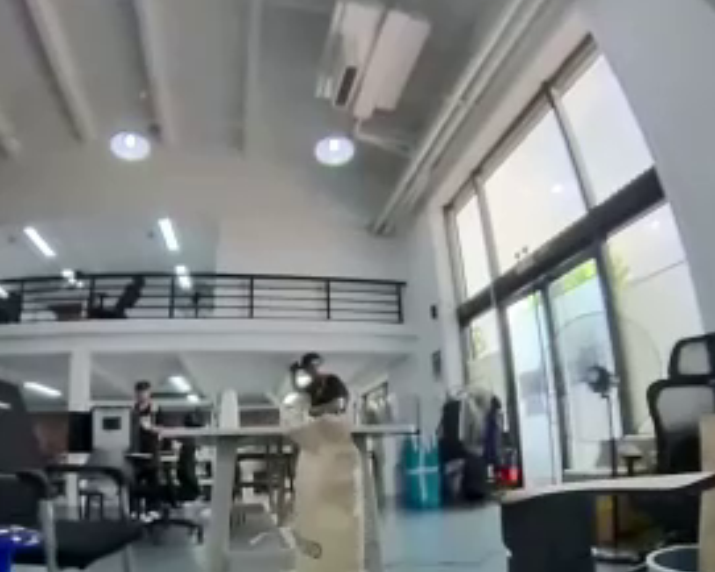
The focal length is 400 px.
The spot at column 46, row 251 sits 6.419 meters from the camera.
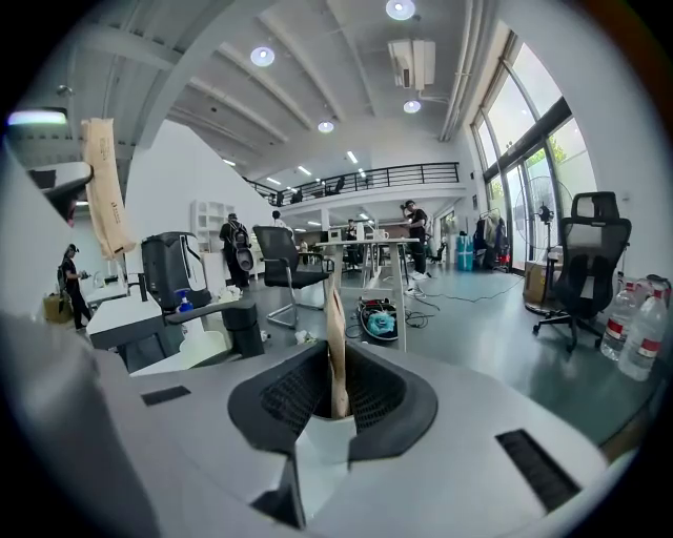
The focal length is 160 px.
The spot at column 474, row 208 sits 3.849 meters from the camera.
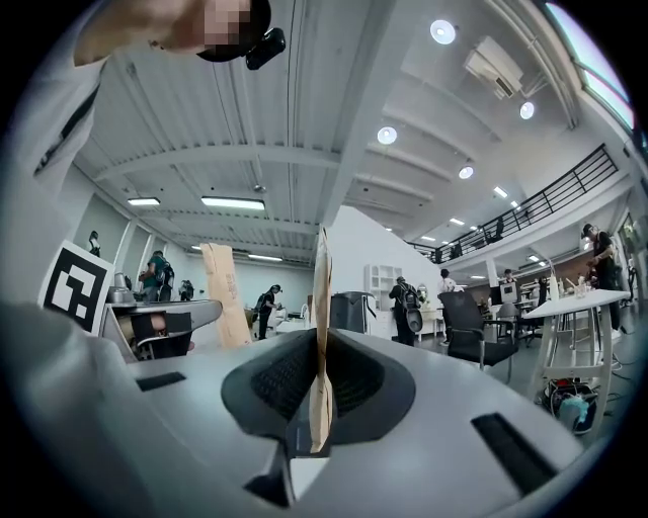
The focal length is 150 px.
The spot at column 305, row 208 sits 2.913 meters from the camera.
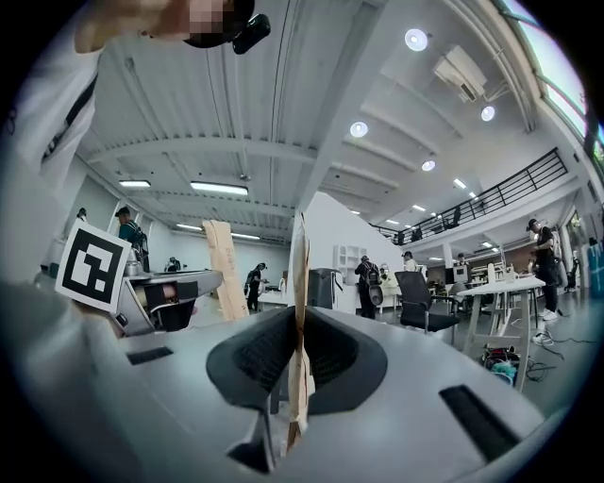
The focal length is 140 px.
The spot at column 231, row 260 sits 0.227 meters from the camera.
